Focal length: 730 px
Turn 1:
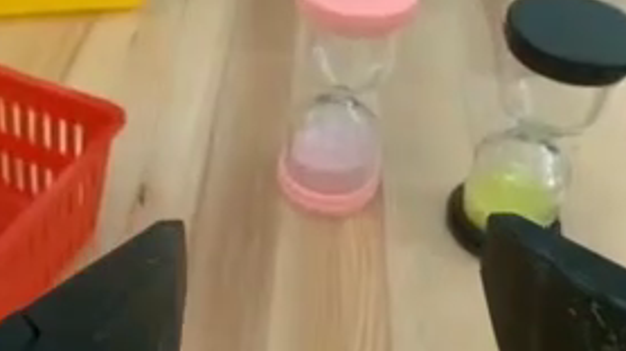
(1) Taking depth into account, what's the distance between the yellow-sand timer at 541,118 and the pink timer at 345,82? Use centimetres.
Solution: 7.1 centimeters
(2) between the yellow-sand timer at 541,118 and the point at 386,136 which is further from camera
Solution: the point at 386,136
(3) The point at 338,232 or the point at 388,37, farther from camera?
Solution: the point at 338,232
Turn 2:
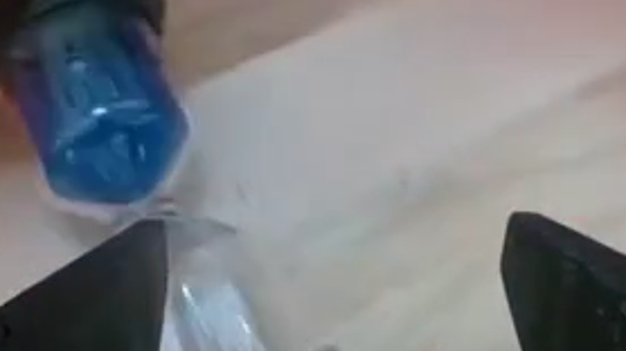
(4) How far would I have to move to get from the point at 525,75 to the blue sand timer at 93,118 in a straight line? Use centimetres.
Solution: 11.1 centimeters
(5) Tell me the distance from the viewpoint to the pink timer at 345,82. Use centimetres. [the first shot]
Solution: 27.3 centimeters
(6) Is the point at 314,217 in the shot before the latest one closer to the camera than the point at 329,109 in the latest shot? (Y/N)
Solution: N
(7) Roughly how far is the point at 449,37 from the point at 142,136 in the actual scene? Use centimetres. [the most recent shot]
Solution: 8.8 centimeters
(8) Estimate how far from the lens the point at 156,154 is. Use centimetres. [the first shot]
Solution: 32.4 centimeters
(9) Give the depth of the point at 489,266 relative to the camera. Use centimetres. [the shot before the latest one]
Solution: 10.7 centimeters
